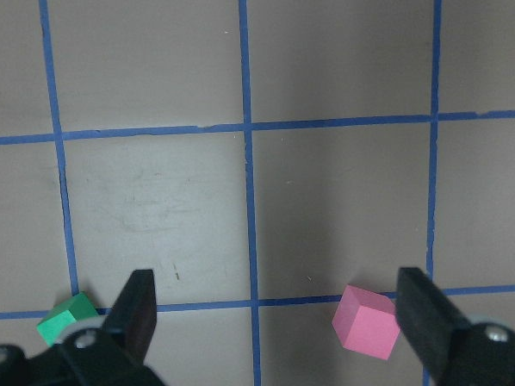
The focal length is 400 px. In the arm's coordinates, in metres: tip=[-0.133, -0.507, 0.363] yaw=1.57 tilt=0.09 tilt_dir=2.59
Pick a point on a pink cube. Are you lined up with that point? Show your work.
Pink cube: pixel (366, 327)
Where the gripper would land: (248, 170)
Gap right in the image ≈ 0.139 m
Gap up in the image ≈ -0.188 m
Image right, in the arm's axes = (cos(yaw), sin(yaw)) = (cos(1.57), sin(1.57)) = (0.001, 1.000)
Image up, in the arm's axes = (-sin(yaw), cos(yaw)) = (-1.000, 0.001)
Move = gap right × image right + gap up × image up = 0.139 × (0.001, 1.000) + (-0.188) × (-1.000, 0.001) = (0.188, 0.139) m
Target = tip + move = (-0.133, -0.507) + (0.188, 0.139) = (0.055, -0.368) m
Distance to move = √(0.188² + 0.139²) = 0.234 m
Lined up (within 0.02 m)? 0.234 ≥ 0.02, so no
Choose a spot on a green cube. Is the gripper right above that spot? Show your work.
Green cube: pixel (77, 308)
Where the gripper would land: (248, 170)
Gap right in the image ≈ -0.219 m
Gap up in the image ≈ -0.169 m
Image right, in the arm's axes = (cos(yaw), sin(yaw)) = (cos(1.57), sin(1.57)) = (0.001, 1.000)
Image up, in the arm's axes = (-sin(yaw), cos(yaw)) = (-1.000, 0.001)
Move = gap right × image right + gap up × image up = -0.219 × (0.001, 1.000) + (-0.169) × (-1.000, 0.001) = (0.169, -0.219) m
Target = tip + move = (-0.133, -0.507) + (0.169, -0.219) = (0.036, -0.726) m
Distance to move = √(0.169² + (-0.219)²) = 0.277 m
Lined up (within 0.02 m)? 0.277 ≥ 0.02, so no
